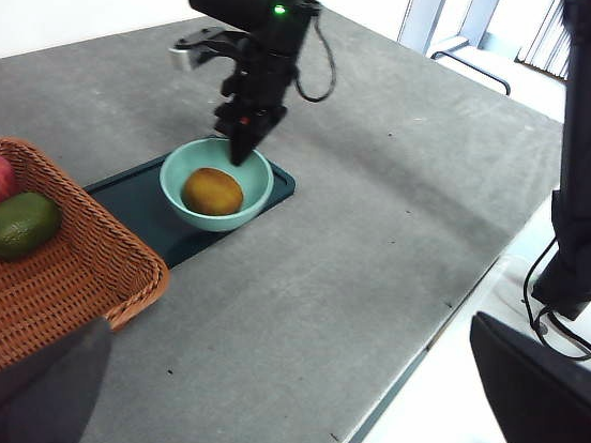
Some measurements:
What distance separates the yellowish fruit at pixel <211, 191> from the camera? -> The camera is 22.3 in from the yellowish fruit at pixel <211, 191>.
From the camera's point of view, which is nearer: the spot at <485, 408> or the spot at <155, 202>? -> The spot at <485, 408> is the nearer one.
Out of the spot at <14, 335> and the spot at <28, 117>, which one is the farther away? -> The spot at <28, 117>, I'd say.
